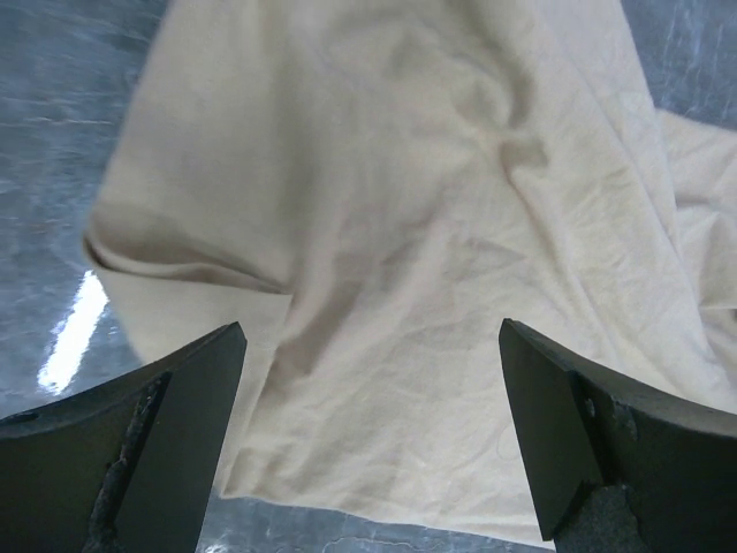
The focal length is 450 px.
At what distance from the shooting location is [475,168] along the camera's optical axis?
0.712 feet

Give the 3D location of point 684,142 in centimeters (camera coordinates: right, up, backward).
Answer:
(17.7, 7.7, -25.4)

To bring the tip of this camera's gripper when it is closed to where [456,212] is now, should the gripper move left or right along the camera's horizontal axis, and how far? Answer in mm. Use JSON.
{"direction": "right", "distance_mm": 41}

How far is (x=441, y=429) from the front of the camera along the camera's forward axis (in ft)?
0.786

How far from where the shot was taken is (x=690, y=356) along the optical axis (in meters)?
0.270

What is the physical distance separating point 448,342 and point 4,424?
18.7 cm

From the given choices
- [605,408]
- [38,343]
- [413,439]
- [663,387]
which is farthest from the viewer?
[663,387]

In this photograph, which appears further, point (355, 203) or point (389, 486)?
point (389, 486)

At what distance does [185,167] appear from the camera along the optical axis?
178 millimetres

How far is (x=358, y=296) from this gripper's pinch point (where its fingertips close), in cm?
6.3

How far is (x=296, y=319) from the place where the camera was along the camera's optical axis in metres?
0.204

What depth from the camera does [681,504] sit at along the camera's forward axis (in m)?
0.062

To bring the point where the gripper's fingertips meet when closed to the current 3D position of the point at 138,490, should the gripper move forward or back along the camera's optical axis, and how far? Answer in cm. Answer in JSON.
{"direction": "back", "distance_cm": 6.5}

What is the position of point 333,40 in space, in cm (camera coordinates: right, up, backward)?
(-1.7, 9.8, -18.6)

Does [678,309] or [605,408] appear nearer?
[605,408]

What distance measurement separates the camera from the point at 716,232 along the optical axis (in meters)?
0.265

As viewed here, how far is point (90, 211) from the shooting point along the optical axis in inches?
6.74

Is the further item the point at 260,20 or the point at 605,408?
the point at 260,20

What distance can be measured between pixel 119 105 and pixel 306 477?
182mm

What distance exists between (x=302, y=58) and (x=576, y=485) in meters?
0.176

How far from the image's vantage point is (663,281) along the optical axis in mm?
253

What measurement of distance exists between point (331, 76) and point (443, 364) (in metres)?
0.147

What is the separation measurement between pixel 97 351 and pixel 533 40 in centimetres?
23.8

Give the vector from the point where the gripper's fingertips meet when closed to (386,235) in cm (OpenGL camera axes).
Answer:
(0.7, 3.8, -6.0)

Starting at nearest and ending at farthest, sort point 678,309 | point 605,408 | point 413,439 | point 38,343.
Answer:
point 605,408 → point 38,343 → point 413,439 → point 678,309

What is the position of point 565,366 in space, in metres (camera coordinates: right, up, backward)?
(0.044, -0.020, -0.102)

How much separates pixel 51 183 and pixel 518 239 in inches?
8.11
